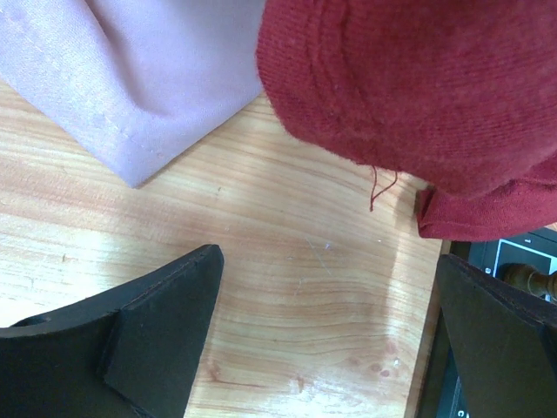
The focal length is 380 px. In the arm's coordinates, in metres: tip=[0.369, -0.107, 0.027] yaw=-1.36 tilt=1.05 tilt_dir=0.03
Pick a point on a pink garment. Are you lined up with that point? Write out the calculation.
Pink garment: pixel (134, 70)
Spot straight below the gripper: (316, 260)
Error right in the image ≈ -0.076 m
Error up in the image ≈ 0.065 m
Image right, in the arm's axes = (cos(yaw), sin(yaw)) = (cos(-1.36), sin(-1.36)) = (0.209, -0.978)
Image up, in the arm's axes = (-sin(yaw), cos(yaw)) = (0.978, 0.209)
Move = error right × image right + error up × image up = -0.076 × (0.209, -0.978) + 0.065 × (0.978, 0.209) = (0.048, 0.088) m
Target = tip + move = (0.369, -0.107) + (0.048, 0.088) = (0.417, -0.019) m
Length of the move = √(0.048² + 0.088²) = 0.100 m
Lined up (within 0.02 m)? 0.100 ≥ 0.02, so no
